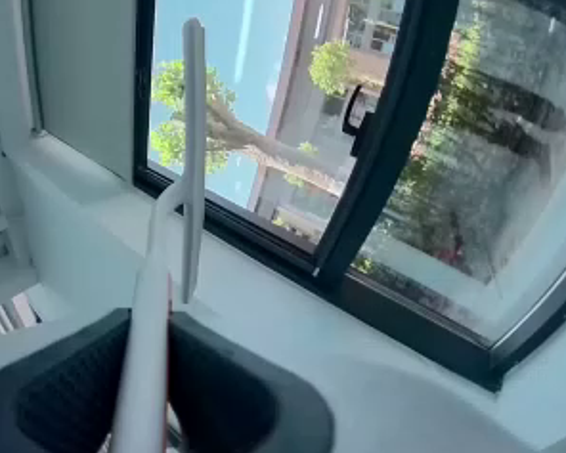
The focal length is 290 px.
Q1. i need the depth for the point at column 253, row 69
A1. 72.7 cm

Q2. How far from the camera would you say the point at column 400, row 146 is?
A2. 64.9 cm

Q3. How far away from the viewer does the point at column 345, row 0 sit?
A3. 57.5 cm

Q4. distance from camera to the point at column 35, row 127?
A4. 103.8 cm

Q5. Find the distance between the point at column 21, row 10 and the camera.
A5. 67.7 cm

